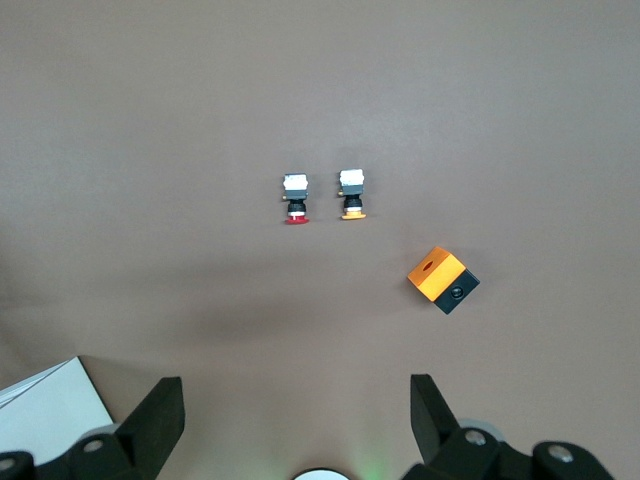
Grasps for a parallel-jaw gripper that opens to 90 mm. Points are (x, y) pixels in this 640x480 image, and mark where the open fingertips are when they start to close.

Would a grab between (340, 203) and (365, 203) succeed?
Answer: Yes

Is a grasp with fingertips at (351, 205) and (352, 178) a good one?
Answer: No

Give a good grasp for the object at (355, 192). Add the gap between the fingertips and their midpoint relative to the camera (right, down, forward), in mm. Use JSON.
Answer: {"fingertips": [[335, 195], [367, 193]], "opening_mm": 52, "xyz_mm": [47, -76, 625]}

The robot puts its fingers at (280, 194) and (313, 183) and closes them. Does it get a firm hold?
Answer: Yes

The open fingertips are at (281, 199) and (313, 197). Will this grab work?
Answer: Yes

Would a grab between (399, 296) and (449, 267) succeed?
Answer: No

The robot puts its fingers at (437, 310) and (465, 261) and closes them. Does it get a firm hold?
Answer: Yes

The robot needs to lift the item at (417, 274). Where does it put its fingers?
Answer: [[428, 303], [459, 257]]

